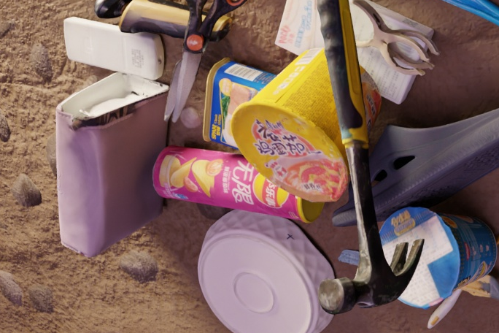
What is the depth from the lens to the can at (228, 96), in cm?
78.4
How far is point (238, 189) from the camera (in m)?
0.785
